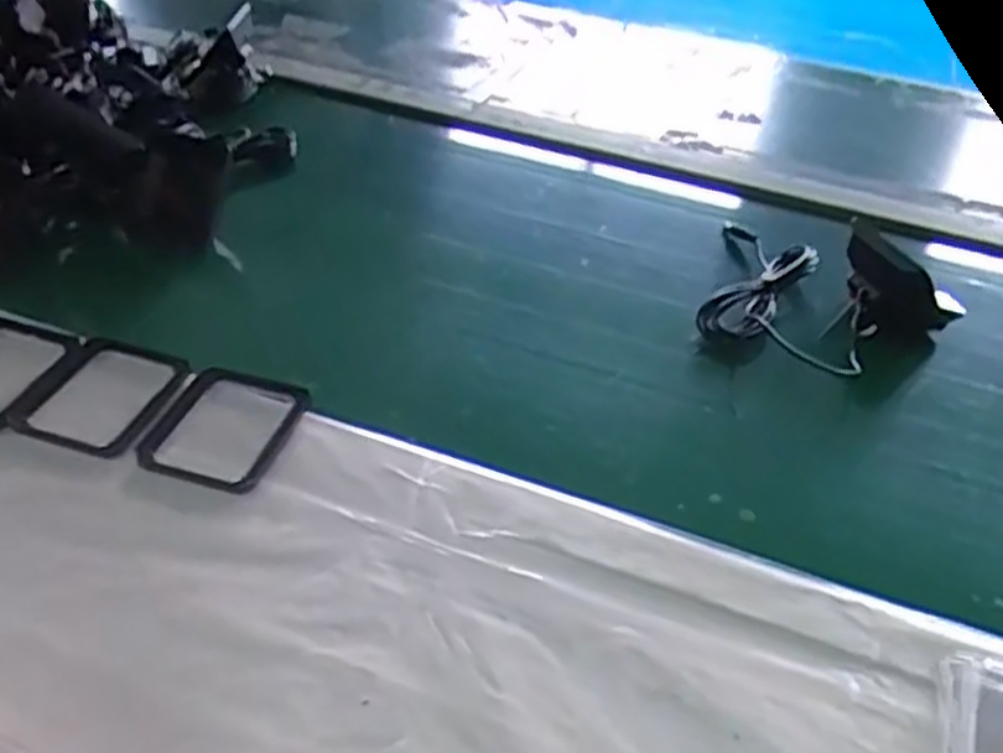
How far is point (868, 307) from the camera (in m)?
0.63
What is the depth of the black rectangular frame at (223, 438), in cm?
52.1
